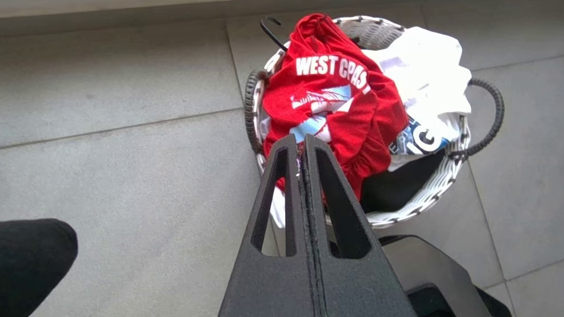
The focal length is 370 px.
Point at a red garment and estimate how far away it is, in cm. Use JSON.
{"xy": [330, 95], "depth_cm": 51.1}
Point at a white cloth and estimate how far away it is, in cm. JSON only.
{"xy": [419, 60], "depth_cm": 61.8}
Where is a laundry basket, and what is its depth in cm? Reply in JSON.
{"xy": [373, 32], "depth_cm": 65.1}
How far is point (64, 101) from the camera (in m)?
0.808
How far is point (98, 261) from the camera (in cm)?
77.8
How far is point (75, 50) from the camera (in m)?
0.824
